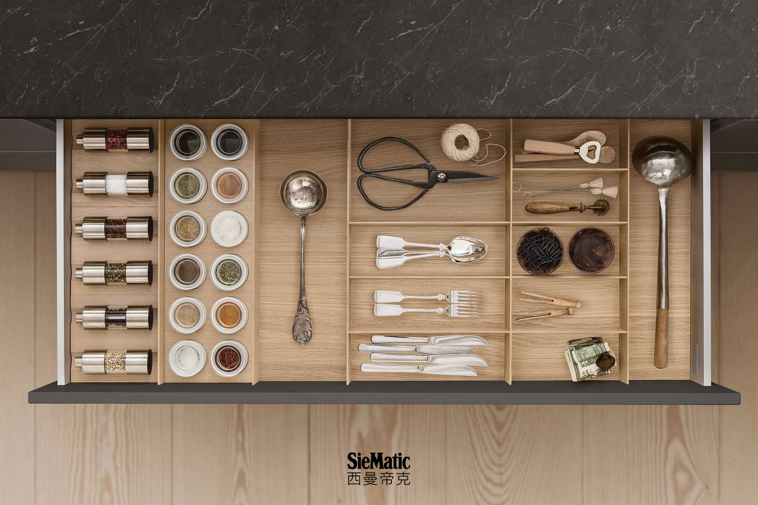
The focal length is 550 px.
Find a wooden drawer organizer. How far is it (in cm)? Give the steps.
Position in the image: (424, 219)
Opposite edges: (73, 242), (687, 256)
Size in the image = sqrt((687 - 73)^2 + (256 - 242)^2) = 614 px
True size: about 111.7 cm
Distance from the camera = focal length * true size / size in the image = 550 * 111.7 / 614 = 100.1 cm
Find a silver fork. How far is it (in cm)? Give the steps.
Position in the image: (445, 297)
Opposite edges: (374, 297), (480, 298)
Size in the image = sqrt((480 - 374)^2 + (298 - 297)^2) = 106 px
True size: about 19.2 cm
Distance from the camera = focal length * true size / size in the image = 550 * 19.2 / 106 = 99.6 cm
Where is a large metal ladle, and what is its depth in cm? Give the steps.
Position in the image: (663, 175)
Opposite edges: (661, 136), (663, 366)
Size in the image = sqrt((663 - 661)^2 + (366 - 136)^2) = 230 px
True size: about 40.2 cm
Distance from the camera = focal length * true size / size in the image = 550 * 40.2 / 230 = 96.1 cm
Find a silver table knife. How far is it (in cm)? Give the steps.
Position in the image: (431, 339)
Opposite edges: (371, 339), (488, 343)
Size in the image = sqrt((488 - 371)^2 + (343 - 339)^2) = 117 px
True size: about 20.9 cm
Distance from the camera = focal length * true size / size in the image = 550 * 20.9 / 117 = 98.2 cm
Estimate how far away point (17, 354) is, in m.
1.159
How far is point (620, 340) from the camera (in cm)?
98.9
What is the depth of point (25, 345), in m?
1.159
